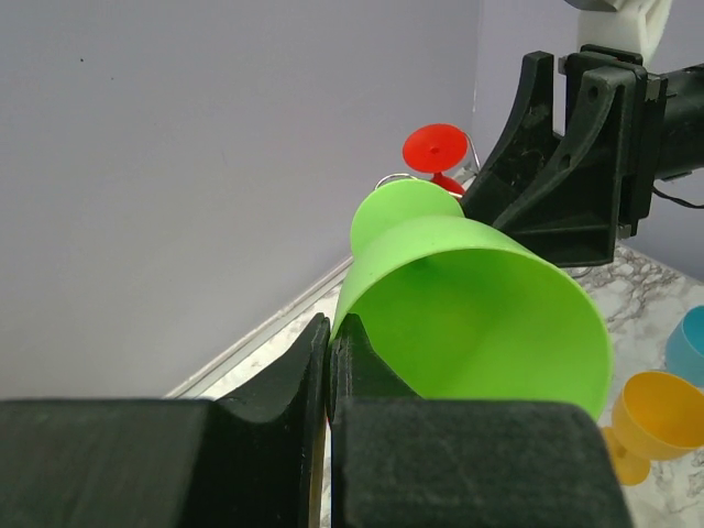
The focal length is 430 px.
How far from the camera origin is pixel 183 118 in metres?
0.514

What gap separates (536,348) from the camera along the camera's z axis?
0.155 metres

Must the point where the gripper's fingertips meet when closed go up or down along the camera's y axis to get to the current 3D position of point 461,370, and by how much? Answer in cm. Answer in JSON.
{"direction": "down", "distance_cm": 2.3}

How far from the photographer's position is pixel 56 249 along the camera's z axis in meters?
0.492

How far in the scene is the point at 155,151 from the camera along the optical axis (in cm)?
51.2

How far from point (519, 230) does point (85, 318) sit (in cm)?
55.6

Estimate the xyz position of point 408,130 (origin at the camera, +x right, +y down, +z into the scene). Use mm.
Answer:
(98, -260, 802)

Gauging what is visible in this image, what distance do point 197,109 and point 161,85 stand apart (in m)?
0.050

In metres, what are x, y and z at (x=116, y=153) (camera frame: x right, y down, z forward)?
(-0.271, -0.132, 0.483)

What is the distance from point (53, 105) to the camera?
1.385ft

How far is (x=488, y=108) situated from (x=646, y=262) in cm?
41.9

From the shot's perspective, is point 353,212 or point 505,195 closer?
point 505,195

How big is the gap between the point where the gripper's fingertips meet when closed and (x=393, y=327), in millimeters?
49

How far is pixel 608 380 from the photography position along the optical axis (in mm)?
122

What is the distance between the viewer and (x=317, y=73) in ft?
1.989

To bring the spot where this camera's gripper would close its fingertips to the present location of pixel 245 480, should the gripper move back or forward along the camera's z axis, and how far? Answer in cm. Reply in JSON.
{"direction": "back", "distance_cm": 10.6}

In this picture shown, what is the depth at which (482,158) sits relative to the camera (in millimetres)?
984

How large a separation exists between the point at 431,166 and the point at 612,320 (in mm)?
435

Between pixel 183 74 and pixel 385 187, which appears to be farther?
pixel 183 74

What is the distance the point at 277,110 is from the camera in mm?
594

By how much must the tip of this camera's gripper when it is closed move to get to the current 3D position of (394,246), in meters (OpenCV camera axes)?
(0.019, -0.026, -0.013)

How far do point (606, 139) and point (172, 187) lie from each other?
49.6cm

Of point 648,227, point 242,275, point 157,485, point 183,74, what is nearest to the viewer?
point 157,485

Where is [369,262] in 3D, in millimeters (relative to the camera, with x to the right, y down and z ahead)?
(4, -2, 139)

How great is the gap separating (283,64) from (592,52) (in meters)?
0.434

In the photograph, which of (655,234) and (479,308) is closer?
(479,308)

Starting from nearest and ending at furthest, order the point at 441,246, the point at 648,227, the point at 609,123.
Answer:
the point at 441,246 → the point at 609,123 → the point at 648,227
